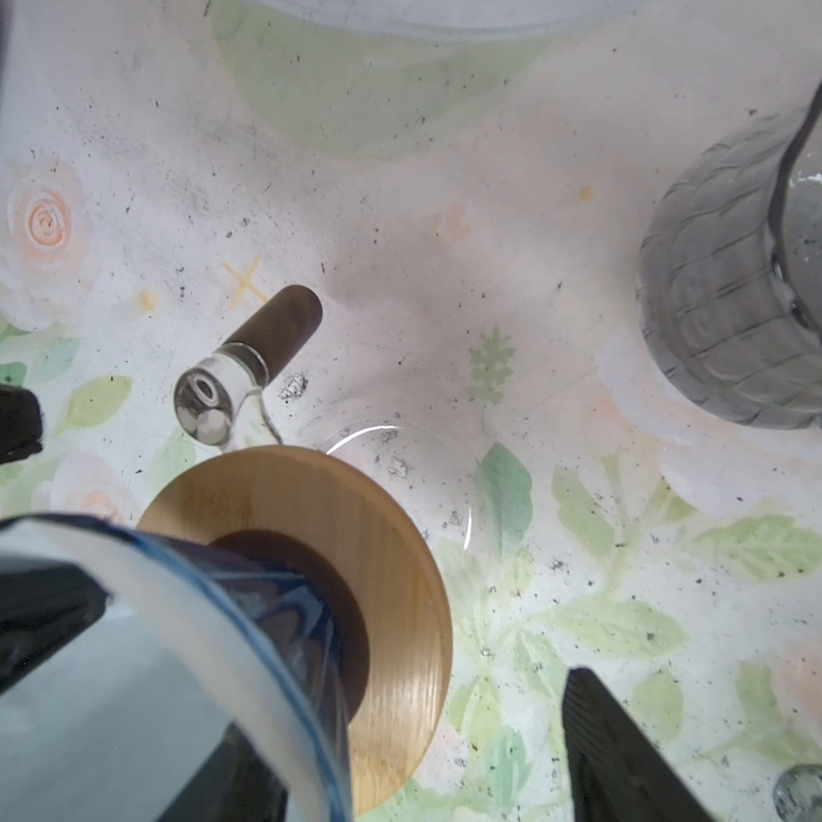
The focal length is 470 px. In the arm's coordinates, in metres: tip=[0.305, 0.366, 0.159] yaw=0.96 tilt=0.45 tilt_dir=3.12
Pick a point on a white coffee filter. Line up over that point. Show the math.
White coffee filter: at (210, 600)
Spot straight below the gripper: (453, 631)
Gap right in the picture ≈ -0.026 m
Gap up in the picture ≈ 0.028 m
Picture right, in the arm's axes = (cos(yaw), sin(yaw)) = (cos(0.96), sin(0.96)) = (0.574, 0.819)
Picture up, in the arm's axes = (-sin(yaw), cos(yaw)) = (-0.819, 0.574)
Move = gap right × picture right + gap up × picture up = -0.026 × (0.574, 0.819) + 0.028 × (-0.819, 0.574) = (-0.038, -0.005) m
New position = tip + move = (0.305, 0.366) + (-0.038, -0.005) = (0.267, 0.361) m
Length of the move = √((-0.038)² + (-0.005)²) = 0.038 m
Already lined up (within 0.02 m)? 0.038 ≥ 0.02, so no
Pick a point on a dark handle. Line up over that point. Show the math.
Dark handle: at (283, 323)
Spot straight below the gripper: (453, 631)
Gap right in the picture ≈ -0.078 m
Gap up in the picture ≈ 0.078 m
Picture right, in the arm's axes = (cos(yaw), sin(yaw)) = (cos(0.96), sin(0.96)) = (0.574, 0.819)
Picture up, in the arm's axes = (-sin(yaw), cos(yaw)) = (-0.819, 0.574)
Move = gap right × picture right + gap up × picture up = -0.078 × (0.574, 0.819) + 0.078 × (-0.819, 0.574) = (-0.109, -0.019) m
New position = tip + move = (0.305, 0.366) + (-0.109, -0.019) = (0.196, 0.347) m
Length of the move = √((-0.109)² + (-0.019)²) = 0.111 m
Already lined up (within 0.02 m)? 0.111 ≥ 0.02, so no
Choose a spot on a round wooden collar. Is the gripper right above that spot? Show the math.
Round wooden collar: at (392, 563)
Spot straight below the gripper: (453, 631)
Gap right in the picture ≈ -0.015 m
Gap up in the picture ≈ 0.015 m
Picture right, in the arm's axes = (cos(yaw), sin(yaw)) = (cos(0.96), sin(0.96)) = (0.574, 0.819)
Picture up, in the arm's axes = (-sin(yaw), cos(yaw)) = (-0.819, 0.574)
Move = gap right × picture right + gap up × picture up = -0.015 × (0.574, 0.819) + 0.015 × (-0.819, 0.574) = (-0.021, -0.004) m
New position = tip + move = (0.305, 0.366) + (-0.021, -0.004) = (0.284, 0.362) m
Length of the move = √((-0.021)² + (-0.004)²) = 0.021 m
Lined up (within 0.02 m)? 0.021 ≥ 0.02, so no
